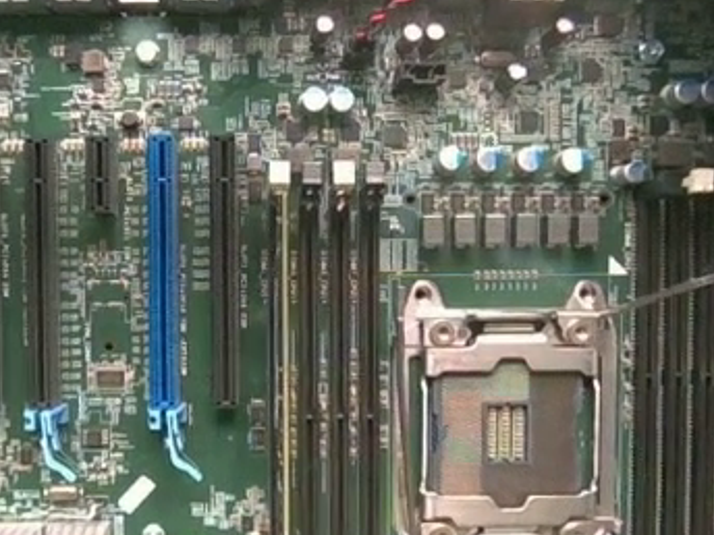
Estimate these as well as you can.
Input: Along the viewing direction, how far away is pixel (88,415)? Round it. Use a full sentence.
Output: The camera sees pixel (88,415) at a depth of 27 cm.
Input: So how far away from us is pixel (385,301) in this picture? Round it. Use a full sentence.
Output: The estimated depth of pixel (385,301) from the camera is 28 cm.
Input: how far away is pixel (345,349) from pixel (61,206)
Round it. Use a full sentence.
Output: Pixel (345,349) lies at a distance from pixel (61,206) of about 11 cm.
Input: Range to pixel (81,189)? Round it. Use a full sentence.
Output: The distance between the lens and pixel (81,189) is 27 cm.
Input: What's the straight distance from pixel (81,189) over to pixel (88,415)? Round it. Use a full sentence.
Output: Measured point to point, pixel (81,189) and pixel (88,415) are 8 cm apart.
